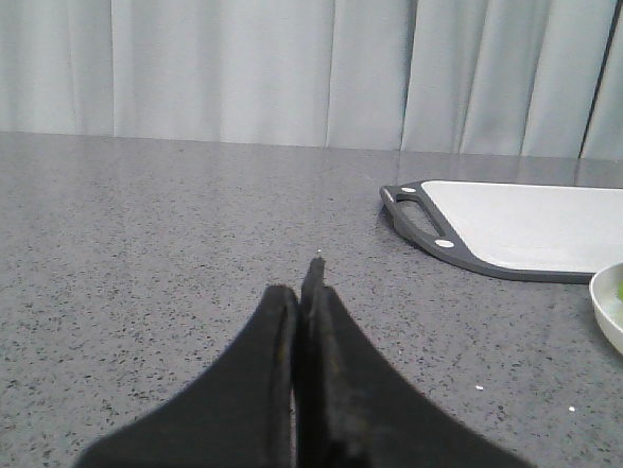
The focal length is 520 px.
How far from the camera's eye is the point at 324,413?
77 millimetres

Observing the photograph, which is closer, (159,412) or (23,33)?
(159,412)

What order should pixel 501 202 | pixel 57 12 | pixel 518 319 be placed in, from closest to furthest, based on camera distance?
pixel 518 319 → pixel 501 202 → pixel 57 12

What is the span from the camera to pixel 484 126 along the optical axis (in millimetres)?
787

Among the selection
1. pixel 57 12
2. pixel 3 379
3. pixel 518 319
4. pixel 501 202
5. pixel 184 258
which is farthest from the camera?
pixel 57 12

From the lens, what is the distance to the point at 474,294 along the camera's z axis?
1.209 ft

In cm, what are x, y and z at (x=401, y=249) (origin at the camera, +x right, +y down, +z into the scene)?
(7.5, 1.3, 43.4)

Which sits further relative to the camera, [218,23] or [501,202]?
[218,23]

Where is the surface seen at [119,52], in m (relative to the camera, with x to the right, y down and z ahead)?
(-0.267, -0.253, 0.713)

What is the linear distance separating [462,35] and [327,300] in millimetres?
712

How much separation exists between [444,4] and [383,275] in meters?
0.487

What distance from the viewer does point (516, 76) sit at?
76.5 cm

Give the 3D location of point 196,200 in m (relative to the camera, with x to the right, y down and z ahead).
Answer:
(-0.116, -0.034, 0.522)

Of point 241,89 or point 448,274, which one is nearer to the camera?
point 448,274

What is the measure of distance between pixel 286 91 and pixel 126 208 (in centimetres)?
34.4

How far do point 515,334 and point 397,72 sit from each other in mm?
514

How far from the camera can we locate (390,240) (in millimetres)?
452

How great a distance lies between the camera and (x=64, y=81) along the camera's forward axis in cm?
72.8

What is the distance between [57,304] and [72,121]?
1.677 feet

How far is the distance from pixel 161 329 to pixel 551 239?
336 mm

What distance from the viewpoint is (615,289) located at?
361 millimetres

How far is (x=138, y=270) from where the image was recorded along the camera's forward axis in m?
0.373

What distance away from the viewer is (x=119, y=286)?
13.80 inches
